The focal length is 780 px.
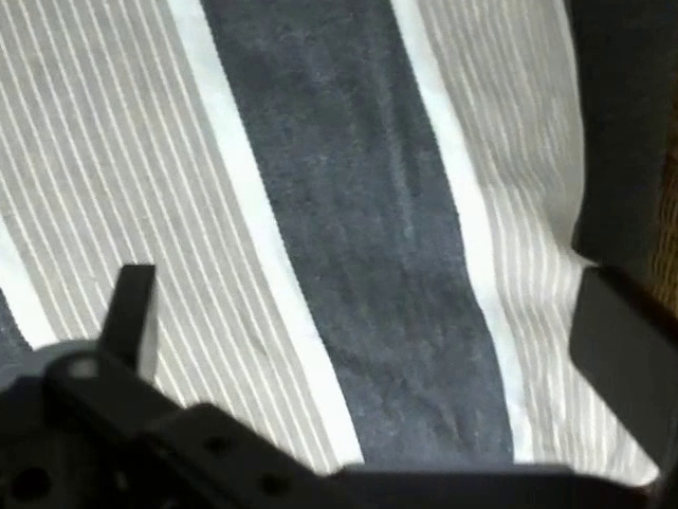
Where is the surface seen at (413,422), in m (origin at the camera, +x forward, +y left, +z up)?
(0.329, -0.029, -0.068)

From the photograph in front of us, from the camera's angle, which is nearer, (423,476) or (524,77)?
(423,476)

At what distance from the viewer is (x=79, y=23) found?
248 mm

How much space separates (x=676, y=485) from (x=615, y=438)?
12.80 inches

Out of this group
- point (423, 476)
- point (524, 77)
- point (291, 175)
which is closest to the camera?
point (423, 476)

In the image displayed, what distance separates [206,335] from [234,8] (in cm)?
11.8

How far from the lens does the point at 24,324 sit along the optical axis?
0.26m

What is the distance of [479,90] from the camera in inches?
11.95

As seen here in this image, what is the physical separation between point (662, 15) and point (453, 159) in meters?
0.26

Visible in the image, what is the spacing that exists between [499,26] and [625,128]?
0.23m

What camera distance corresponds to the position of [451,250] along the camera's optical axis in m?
0.31

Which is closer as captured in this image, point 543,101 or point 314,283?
point 314,283

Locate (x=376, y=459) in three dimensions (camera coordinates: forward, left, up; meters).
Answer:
(0.332, -0.014, -0.084)

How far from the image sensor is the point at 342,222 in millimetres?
291

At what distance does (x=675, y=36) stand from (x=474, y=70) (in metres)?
0.26

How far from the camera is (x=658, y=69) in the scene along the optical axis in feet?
1.66

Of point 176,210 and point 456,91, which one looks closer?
point 176,210

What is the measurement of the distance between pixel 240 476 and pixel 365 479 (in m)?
0.02

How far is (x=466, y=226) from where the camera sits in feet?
1.02

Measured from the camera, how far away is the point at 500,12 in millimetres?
309

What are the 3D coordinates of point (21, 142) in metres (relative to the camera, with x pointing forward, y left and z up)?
(0.247, 0.106, 0.038)

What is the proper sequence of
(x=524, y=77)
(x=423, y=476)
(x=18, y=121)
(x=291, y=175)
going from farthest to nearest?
(x=524, y=77) > (x=291, y=175) > (x=18, y=121) > (x=423, y=476)

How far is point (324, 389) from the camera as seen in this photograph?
30.6 cm
